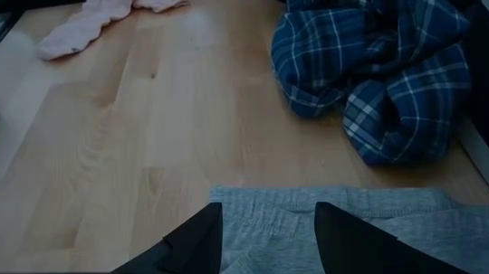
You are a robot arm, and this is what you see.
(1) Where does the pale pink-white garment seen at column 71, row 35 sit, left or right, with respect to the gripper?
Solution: Left.
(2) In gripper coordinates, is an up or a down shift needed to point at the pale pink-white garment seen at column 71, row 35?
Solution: Up.
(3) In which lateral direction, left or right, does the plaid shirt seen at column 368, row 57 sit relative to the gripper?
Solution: Right.
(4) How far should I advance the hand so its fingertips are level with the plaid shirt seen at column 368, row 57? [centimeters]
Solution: 14.8 centimeters.
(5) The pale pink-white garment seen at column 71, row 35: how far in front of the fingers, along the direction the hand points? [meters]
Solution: 0.332 meters.
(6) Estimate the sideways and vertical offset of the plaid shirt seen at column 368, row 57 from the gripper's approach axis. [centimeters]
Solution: Right: 9.0 centimeters and up: 5.3 centimeters.
